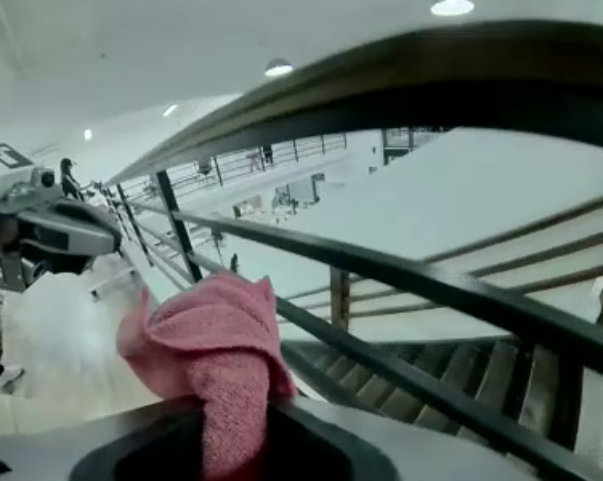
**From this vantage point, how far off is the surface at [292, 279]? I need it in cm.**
324.3 centimeters

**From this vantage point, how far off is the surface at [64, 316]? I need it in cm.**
156.0 centimeters

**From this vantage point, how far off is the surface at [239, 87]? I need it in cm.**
529.3 centimeters

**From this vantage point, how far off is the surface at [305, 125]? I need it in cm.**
29.0 centimeters

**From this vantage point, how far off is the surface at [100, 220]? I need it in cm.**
21.2 centimeters

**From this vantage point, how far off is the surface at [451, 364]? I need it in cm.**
148.6 centimeters

